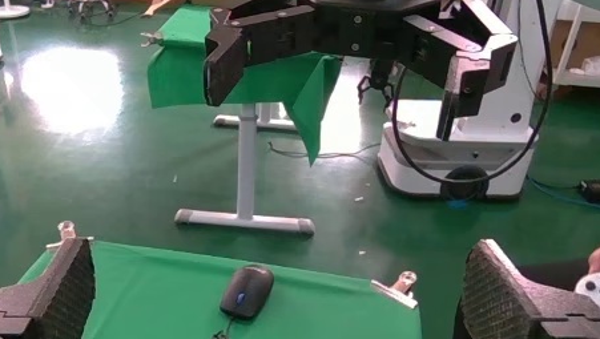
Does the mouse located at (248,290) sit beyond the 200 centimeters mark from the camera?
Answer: No.
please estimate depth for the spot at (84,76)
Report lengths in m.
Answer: 3.506 meters.
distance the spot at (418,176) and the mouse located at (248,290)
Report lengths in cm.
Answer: 180.8 centimeters.
